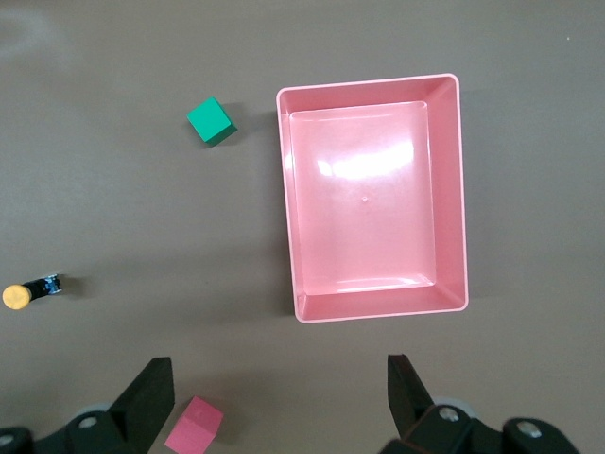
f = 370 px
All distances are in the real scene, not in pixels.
**What is the Euclidean distance between the point at (x=306, y=337) and the point at (x=447, y=166)?**
34.9 cm

**From the camera, how far is the point at (x=447, y=166)?**
The point at (x=447, y=166) sits about 52.2 cm away.

**distance camera the point at (x=181, y=258)**
Its depth is about 60.2 cm.

**Checking: how far is the point at (x=314, y=43) from my camera right now?**
Maybe 55.9 cm.

**closest to cam between the point at (x=455, y=145) and the point at (x=117, y=360)?**
That would be the point at (x=455, y=145).

**How far is the point at (x=314, y=43) located from the point at (x=52, y=384)?**
Close to 72.2 cm.

**Looking at this photo, what's the depth of the point at (x=52, y=384)?**
63.1 cm or so.

**What is the distance between the point at (x=181, y=258) and the point at (x=455, y=145), measured point to point?**
Around 45.2 cm.

